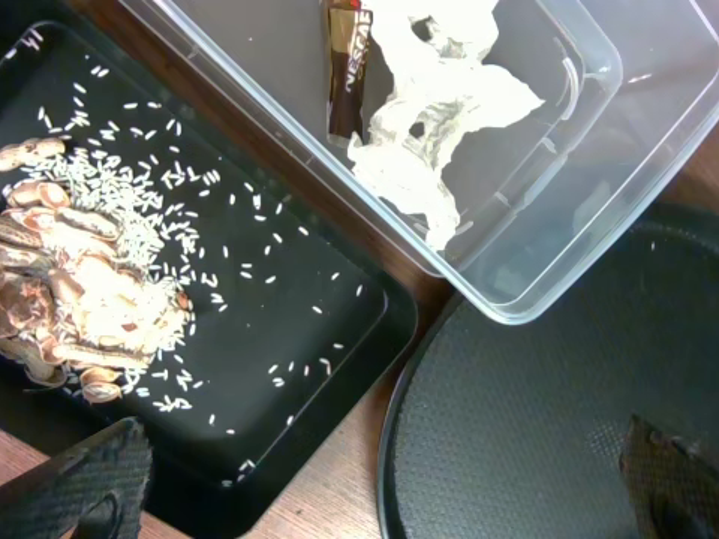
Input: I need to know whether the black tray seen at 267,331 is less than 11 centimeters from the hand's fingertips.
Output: nope
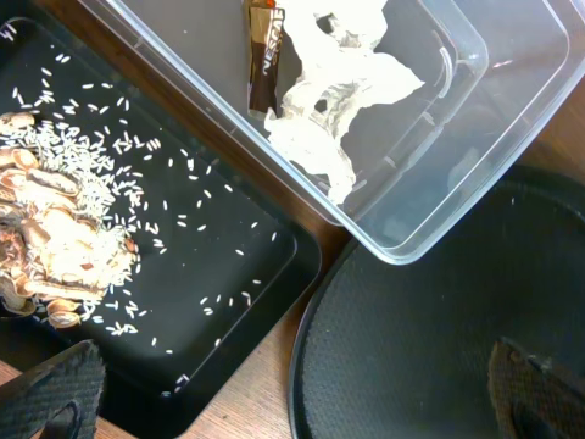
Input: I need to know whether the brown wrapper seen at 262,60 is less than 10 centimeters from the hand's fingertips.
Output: nope
